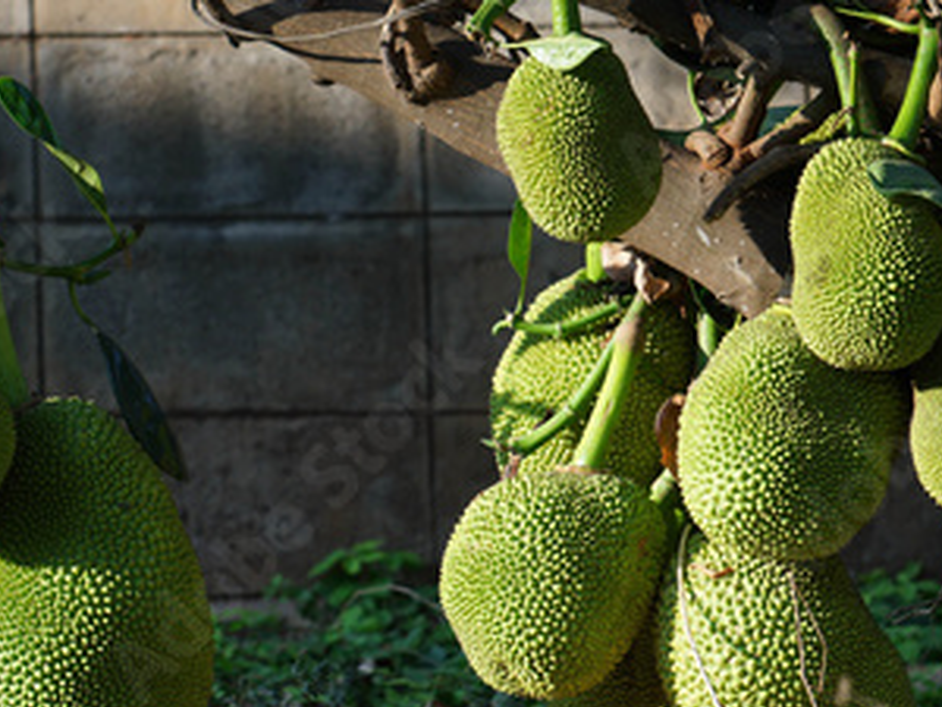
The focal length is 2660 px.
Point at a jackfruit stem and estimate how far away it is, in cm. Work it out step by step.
Position in the image: (613, 388)
Edge pixels: (588, 466), (642, 296)
Apparent span = √((642 − 588)² + (466 − 296)²) = 178 px
Physical span ≈ 15.6 cm
Depth = focal length × physical span / apparent span = 2660 × 15.6 / 178 = 233.1 cm
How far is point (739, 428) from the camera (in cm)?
212.7
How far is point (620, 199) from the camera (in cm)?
209.6
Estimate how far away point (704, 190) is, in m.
2.29
